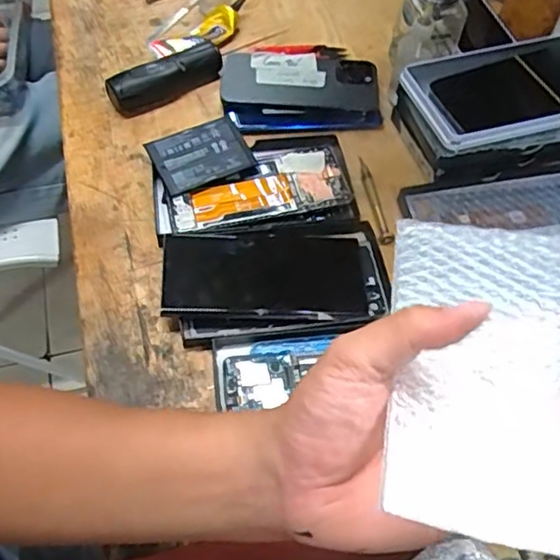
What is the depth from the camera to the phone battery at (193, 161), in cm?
56.1
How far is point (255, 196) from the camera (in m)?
0.543
